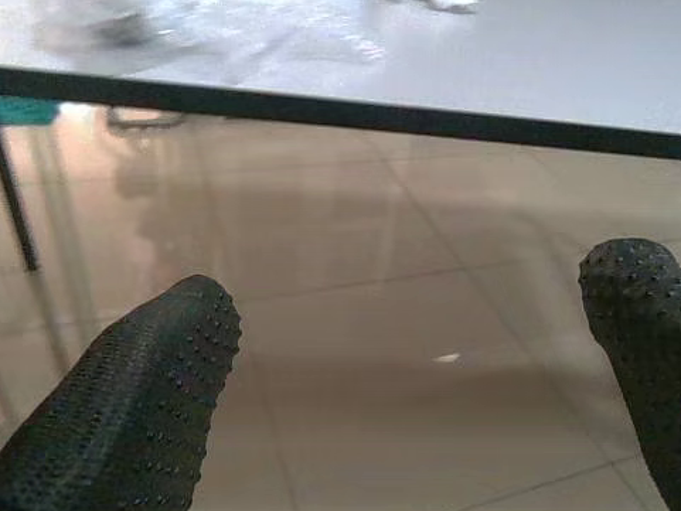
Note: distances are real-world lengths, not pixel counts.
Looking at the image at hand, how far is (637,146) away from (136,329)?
0.398 m

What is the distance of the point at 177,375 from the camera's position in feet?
0.236

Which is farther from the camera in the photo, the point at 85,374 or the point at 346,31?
the point at 346,31

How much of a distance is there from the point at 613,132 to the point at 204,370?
381 millimetres

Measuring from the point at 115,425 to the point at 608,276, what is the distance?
0.074 metres

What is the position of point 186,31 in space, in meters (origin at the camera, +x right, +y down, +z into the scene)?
(-0.107, -0.155, 0.401)

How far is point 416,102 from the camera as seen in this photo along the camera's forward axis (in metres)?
0.379

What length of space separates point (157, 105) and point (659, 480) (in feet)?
1.164

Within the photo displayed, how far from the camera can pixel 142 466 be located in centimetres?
6.6

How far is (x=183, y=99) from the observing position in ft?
1.195

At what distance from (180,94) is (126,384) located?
32.7 centimetres

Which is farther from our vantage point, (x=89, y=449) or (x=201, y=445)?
(x=201, y=445)

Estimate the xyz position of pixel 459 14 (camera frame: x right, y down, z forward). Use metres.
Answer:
(0.117, -0.239, 0.565)

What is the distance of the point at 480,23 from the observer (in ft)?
1.809

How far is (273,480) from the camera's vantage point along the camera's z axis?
86.1 cm

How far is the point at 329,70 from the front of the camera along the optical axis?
15.99 inches

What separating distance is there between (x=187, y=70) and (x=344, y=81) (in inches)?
4.04

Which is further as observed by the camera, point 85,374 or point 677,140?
point 677,140

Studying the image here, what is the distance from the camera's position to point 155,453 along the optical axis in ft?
0.228

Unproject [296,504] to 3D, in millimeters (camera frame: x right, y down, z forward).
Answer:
(-64, 362, 838)

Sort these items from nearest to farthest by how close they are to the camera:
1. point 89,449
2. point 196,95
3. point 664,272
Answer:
point 89,449 < point 664,272 < point 196,95

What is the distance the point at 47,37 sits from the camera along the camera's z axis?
0.394 metres

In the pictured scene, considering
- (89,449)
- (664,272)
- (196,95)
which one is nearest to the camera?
(89,449)
